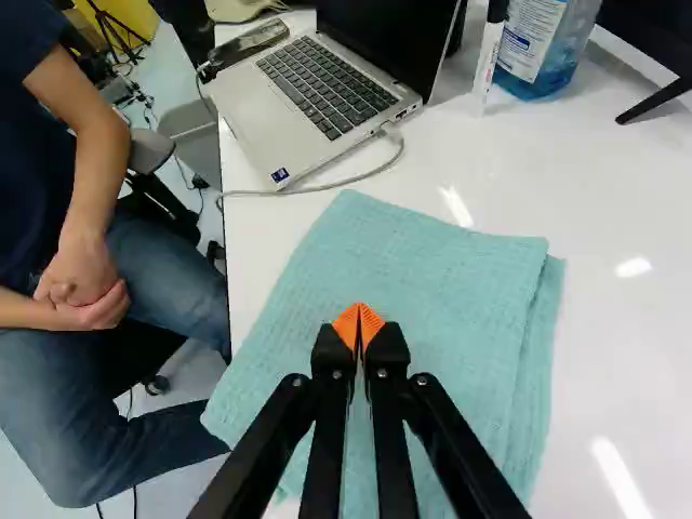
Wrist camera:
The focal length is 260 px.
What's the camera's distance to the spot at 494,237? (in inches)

It's roughly 8.6 inches from the lens.

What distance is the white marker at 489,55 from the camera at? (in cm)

The camera is 25.0 centimeters from the white marker at 489,55.

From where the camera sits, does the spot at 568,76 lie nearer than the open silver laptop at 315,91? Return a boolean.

True

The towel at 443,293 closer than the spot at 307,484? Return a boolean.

False

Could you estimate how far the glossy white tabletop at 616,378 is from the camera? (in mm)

Approximately 170 millimeters.

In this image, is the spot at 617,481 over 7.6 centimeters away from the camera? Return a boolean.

True

